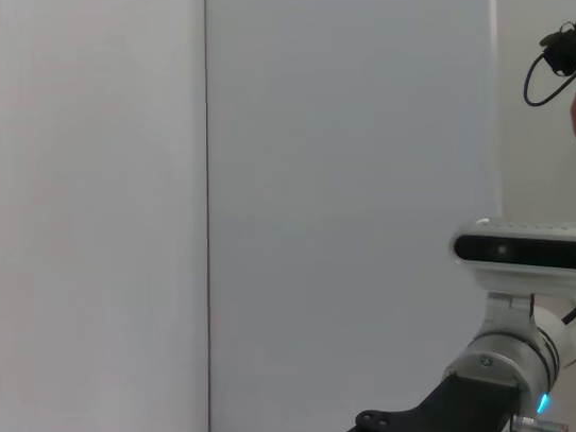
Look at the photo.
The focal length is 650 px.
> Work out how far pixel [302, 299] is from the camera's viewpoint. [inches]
Depth: 33.2 inches.
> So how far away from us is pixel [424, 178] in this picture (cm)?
81.8 centimeters.
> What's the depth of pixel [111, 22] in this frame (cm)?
Roughly 68.4 centimeters from the viewpoint.
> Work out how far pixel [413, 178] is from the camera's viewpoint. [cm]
82.1 centimeters.
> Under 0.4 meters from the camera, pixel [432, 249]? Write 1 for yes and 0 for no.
0
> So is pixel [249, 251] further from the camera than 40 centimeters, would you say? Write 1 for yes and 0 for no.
1
